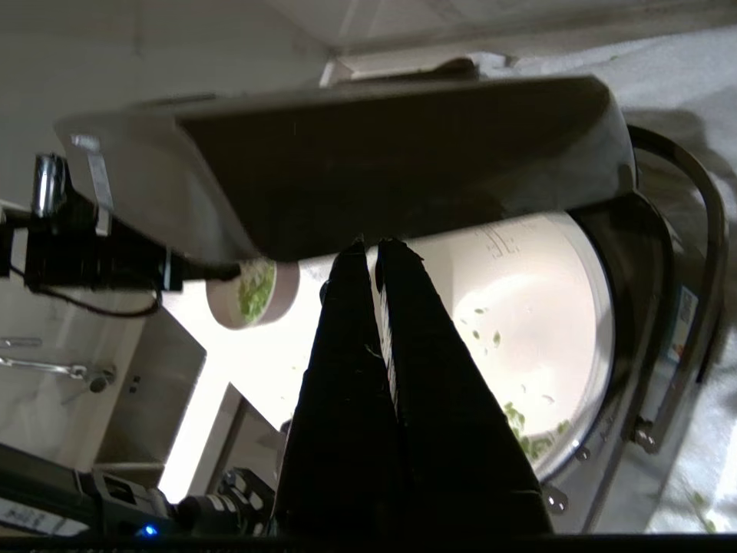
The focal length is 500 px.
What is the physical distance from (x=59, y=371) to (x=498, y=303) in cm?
125.3

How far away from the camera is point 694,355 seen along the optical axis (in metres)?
0.287

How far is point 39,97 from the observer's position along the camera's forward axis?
1.996 feet

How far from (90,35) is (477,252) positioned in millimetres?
565

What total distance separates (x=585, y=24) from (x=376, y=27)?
11.30 inches

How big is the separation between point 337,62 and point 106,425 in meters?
1.110

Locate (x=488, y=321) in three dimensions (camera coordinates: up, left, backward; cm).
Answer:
(-4.4, -11.5, -48.8)

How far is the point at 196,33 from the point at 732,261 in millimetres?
701

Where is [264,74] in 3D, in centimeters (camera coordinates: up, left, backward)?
(32.1, 16.7, -79.0)

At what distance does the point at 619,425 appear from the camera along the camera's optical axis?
0.937ft

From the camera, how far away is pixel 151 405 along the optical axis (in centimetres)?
134.3

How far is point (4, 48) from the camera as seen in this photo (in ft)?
1.885

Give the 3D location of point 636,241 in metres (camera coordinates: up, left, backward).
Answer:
(0.020, -0.158, -0.303)

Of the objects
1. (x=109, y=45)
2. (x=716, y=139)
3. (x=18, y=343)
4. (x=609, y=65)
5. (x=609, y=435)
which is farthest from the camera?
(x=18, y=343)

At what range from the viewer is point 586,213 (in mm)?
323

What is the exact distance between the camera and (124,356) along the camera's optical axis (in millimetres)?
1284

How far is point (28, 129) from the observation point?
1.994 feet

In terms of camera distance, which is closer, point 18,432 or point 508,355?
point 508,355

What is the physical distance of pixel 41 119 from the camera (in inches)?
24.21

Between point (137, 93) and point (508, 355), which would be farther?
point (137, 93)

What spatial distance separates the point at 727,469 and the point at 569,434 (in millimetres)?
163

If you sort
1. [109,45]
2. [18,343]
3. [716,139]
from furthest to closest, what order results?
[18,343], [109,45], [716,139]
